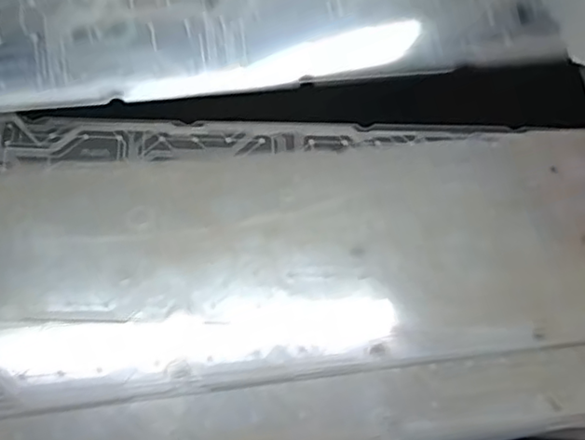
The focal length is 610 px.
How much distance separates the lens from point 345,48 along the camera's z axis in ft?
1.15

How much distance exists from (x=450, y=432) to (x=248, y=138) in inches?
7.60

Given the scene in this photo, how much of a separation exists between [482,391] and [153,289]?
0.584 feet

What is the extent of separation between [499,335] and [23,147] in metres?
0.28

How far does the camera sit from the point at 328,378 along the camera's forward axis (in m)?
0.31

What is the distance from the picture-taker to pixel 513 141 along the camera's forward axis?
374 millimetres

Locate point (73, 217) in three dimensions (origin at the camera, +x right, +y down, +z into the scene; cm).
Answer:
(-12.0, 0.0, 32.6)

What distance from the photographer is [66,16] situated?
33.1cm

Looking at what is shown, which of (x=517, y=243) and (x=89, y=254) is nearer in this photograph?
(x=89, y=254)

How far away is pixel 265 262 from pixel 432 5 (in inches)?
6.48

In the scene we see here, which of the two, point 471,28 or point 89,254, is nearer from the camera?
point 89,254

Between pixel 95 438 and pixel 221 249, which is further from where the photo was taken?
pixel 221 249

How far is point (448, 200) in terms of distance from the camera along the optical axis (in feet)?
1.17

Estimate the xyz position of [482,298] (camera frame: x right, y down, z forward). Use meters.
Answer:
(0.100, 0.044, 0.336)

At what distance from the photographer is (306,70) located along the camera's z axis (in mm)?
346

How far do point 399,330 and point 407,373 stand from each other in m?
0.02

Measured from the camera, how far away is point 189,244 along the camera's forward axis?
324mm

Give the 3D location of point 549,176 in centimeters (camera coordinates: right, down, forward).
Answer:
(14.4, -2.2, 37.2)

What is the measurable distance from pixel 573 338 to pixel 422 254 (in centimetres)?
8.9

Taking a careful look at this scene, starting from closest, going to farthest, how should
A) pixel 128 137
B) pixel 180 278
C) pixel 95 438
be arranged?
pixel 95 438 < pixel 180 278 < pixel 128 137

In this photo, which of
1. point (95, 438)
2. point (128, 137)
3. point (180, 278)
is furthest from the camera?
point (128, 137)

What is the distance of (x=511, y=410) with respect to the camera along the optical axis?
317 mm

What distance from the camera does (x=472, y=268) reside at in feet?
1.12
